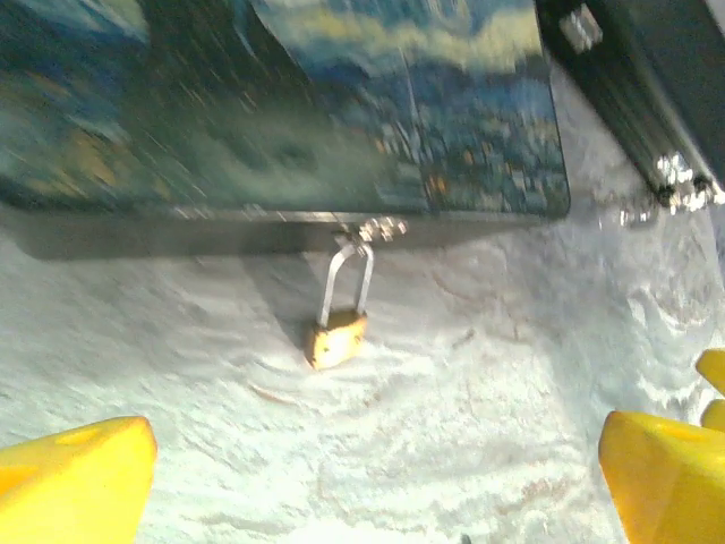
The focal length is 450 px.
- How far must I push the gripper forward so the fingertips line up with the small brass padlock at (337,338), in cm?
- 11.4 cm
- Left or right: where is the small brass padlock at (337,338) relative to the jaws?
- left
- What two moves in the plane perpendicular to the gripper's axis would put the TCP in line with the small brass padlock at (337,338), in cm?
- left: 1.8 cm; down: 5.1 cm
